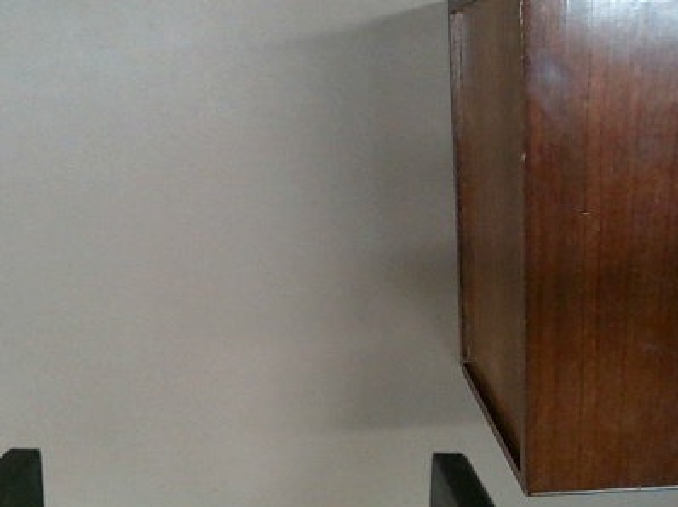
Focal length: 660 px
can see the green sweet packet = No.
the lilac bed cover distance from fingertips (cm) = No lilac bed cover in view.
